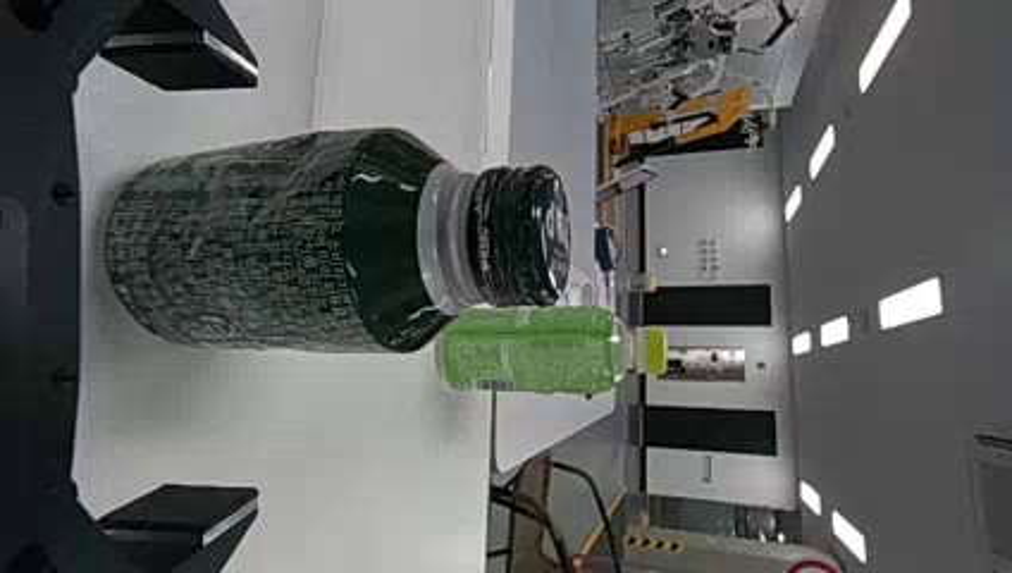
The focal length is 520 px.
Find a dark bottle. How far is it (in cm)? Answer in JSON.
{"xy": [318, 244], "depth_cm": 12.5}
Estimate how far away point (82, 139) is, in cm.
14.6
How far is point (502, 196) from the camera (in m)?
0.130
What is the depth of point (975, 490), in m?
3.112
